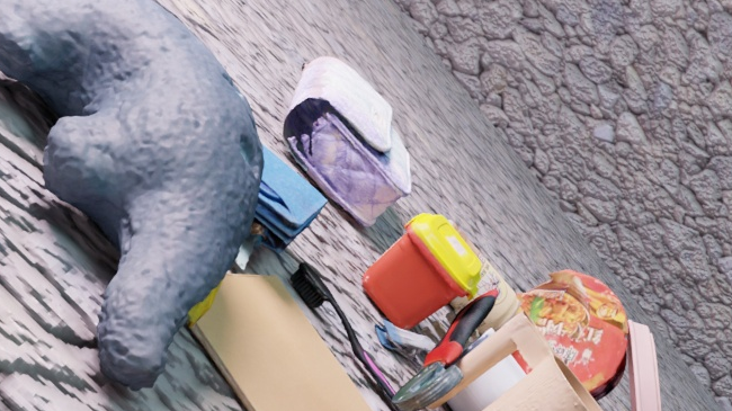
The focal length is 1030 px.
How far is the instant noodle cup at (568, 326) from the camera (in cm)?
111.6
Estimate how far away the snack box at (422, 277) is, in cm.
86.4
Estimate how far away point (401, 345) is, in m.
0.803
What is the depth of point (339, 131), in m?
0.957
